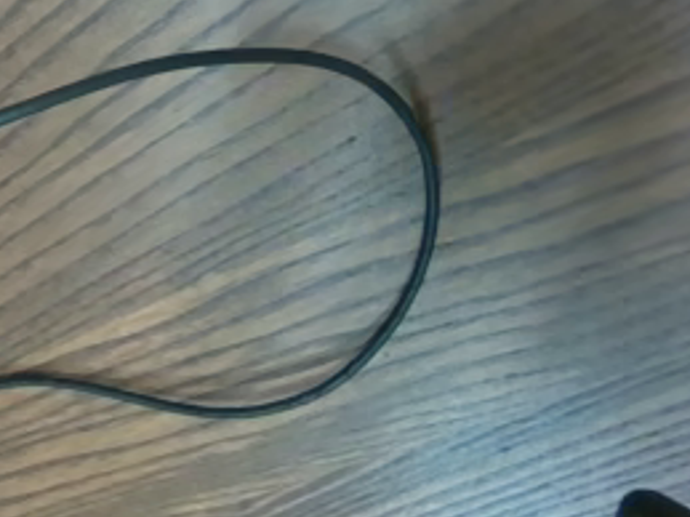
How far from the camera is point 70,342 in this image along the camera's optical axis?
0.891ft

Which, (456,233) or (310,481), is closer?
(456,233)

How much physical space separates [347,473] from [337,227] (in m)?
0.080

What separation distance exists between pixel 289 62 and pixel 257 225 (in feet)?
0.156

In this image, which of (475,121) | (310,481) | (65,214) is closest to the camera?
(475,121)

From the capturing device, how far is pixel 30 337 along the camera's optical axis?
0.273 m

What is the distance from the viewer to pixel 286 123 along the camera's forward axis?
23.7 centimetres

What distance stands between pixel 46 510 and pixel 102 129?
0.143 metres

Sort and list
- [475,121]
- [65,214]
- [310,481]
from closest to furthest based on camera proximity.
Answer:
1. [475,121]
2. [65,214]
3. [310,481]

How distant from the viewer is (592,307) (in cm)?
24.5

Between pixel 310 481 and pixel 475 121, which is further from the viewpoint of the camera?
pixel 310 481

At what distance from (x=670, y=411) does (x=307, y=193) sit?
11.4cm

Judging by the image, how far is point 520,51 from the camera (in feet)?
0.734

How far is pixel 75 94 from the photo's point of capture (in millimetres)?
241

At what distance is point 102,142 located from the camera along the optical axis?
0.246 m

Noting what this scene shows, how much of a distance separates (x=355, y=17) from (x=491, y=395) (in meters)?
0.113

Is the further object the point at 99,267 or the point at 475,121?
the point at 99,267

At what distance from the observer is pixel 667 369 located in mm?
249

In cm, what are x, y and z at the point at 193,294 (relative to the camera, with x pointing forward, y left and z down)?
(26.0, 4.6, 1.1)

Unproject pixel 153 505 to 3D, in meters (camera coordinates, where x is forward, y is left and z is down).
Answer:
(0.290, 0.065, 0.083)

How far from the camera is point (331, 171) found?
241 mm

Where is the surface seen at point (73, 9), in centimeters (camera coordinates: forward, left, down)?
(23.2, 7.6, -7.0)

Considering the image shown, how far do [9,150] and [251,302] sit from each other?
0.286ft
